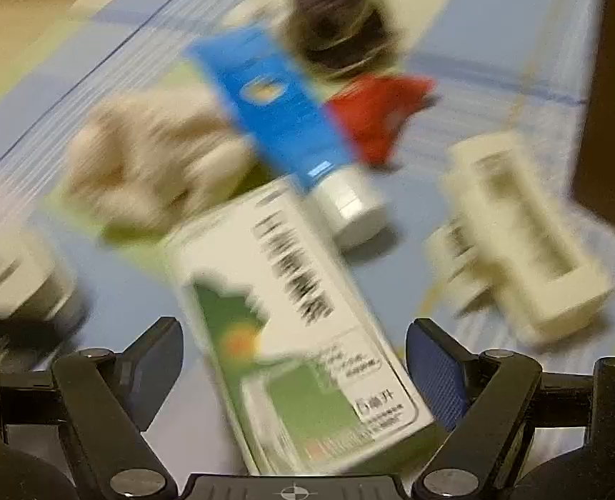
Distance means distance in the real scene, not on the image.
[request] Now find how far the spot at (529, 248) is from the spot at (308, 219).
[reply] Close to 8.0 cm.
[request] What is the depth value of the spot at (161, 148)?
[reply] The spot at (161, 148) sits about 21.7 cm away.
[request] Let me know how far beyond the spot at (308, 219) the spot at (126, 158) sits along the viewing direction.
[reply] Roughly 3.2 cm farther from the camera.
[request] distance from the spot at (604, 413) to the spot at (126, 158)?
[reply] Somewhere around 21.2 cm.
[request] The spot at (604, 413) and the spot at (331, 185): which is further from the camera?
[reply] My answer is the spot at (331, 185).
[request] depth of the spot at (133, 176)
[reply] Around 22.2 cm.
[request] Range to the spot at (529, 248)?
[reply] About 17.6 cm from the camera.
